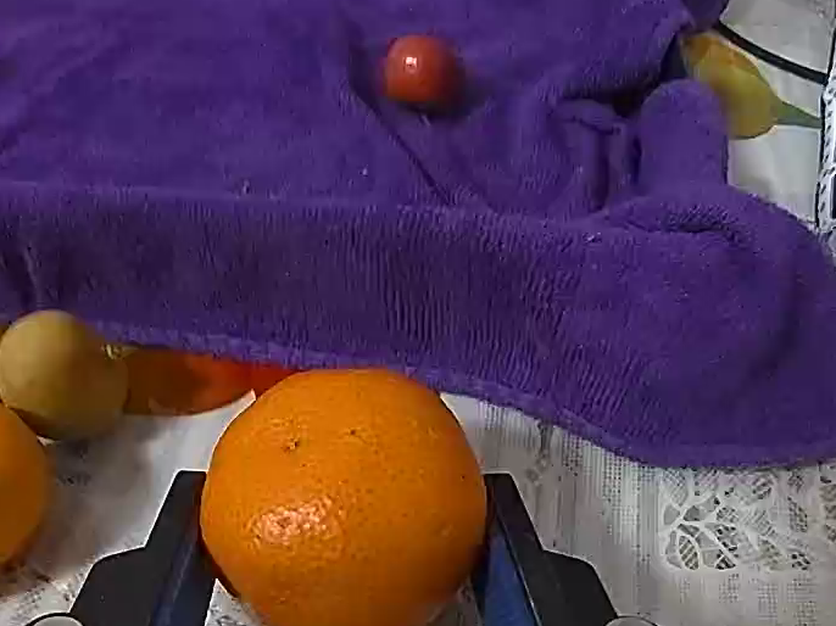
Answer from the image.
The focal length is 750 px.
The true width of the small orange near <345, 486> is thirty-nine millimetres.
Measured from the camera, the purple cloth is two hundred ten millimetres away.
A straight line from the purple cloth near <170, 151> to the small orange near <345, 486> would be one hundred forty-two millimetres long.
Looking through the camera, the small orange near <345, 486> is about ninety-five millimetres away.
